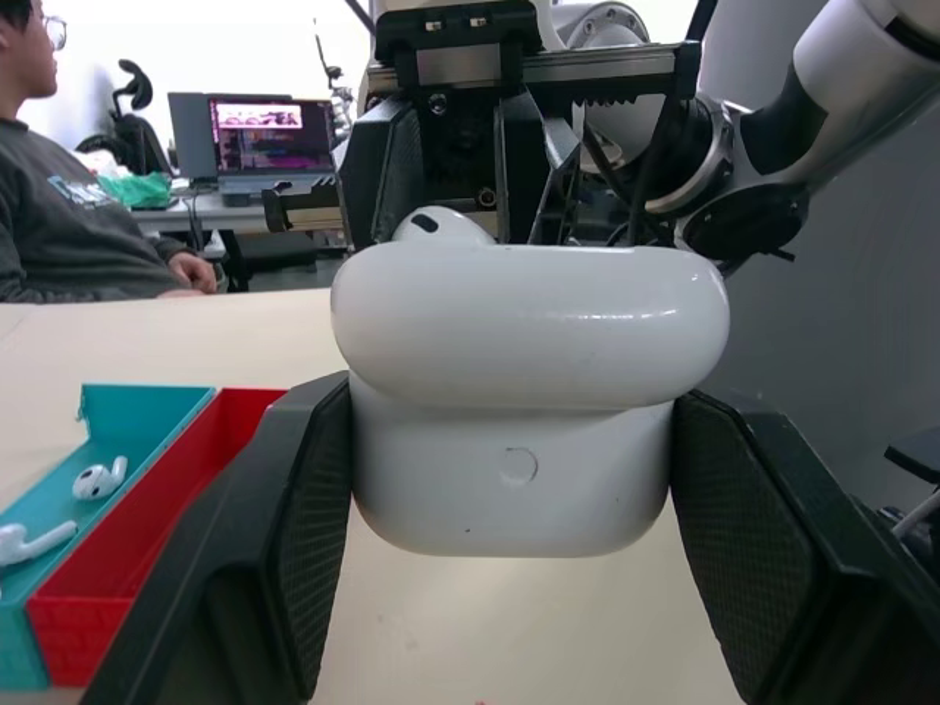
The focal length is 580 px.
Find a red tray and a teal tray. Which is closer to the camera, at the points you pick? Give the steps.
Red tray: at (80, 608), depth ≈ 20.5 cm
Teal tray: at (112, 411), depth ≈ 35.0 cm
Compare the depths: 20.5 < 35.0
Closer to the camera: red tray
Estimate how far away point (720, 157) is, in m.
0.30
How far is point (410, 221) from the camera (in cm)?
11.9
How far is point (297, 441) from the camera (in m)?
0.07
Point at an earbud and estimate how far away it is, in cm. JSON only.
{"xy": [96, 483], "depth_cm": 29.7}
